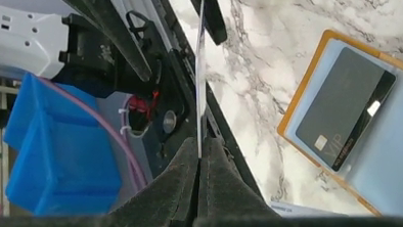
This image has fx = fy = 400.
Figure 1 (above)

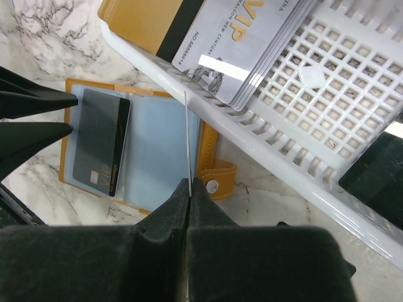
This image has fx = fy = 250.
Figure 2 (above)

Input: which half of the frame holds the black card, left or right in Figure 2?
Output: left
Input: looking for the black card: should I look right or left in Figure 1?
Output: right
